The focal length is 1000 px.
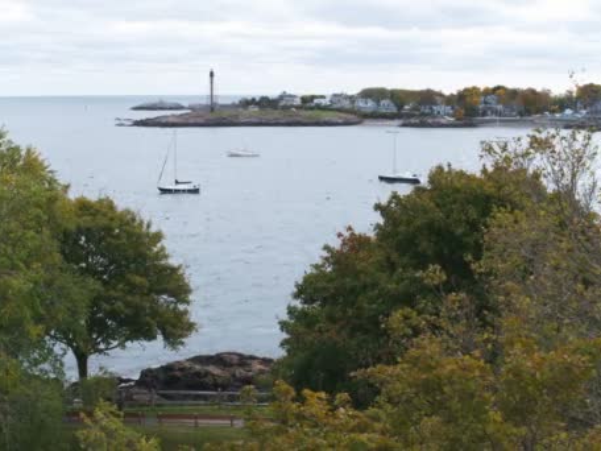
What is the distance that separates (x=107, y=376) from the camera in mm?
32993

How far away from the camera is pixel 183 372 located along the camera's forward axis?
43.5 metres

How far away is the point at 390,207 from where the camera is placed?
30.9 metres

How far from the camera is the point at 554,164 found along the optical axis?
1849 centimetres

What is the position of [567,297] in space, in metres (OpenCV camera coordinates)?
(4.29, 1.16, 16.30)

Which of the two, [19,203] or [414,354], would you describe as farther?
[19,203]

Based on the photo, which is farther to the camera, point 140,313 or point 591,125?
point 140,313

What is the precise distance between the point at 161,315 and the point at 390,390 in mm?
27540

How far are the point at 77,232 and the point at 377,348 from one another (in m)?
15.7

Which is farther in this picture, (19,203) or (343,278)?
(343,278)

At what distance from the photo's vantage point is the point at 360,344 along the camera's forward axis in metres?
28.5

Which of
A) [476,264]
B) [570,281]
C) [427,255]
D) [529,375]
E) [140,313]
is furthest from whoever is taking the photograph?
[140,313]

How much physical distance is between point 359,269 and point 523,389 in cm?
2038

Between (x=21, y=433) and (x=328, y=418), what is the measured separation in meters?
15.1

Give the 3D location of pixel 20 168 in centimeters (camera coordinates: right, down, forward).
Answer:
(-746, -153, 2657)

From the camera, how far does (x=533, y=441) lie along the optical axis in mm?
10170

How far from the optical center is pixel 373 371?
14268mm

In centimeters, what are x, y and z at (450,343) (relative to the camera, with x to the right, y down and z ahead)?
(237, 187, 1599)

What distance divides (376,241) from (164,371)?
16.4 metres

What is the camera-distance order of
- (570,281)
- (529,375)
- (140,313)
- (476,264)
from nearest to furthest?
(529,375) → (570,281) → (476,264) → (140,313)

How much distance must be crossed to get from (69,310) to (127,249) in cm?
936

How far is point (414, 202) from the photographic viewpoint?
2951 cm

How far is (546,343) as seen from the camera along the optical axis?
1479 centimetres
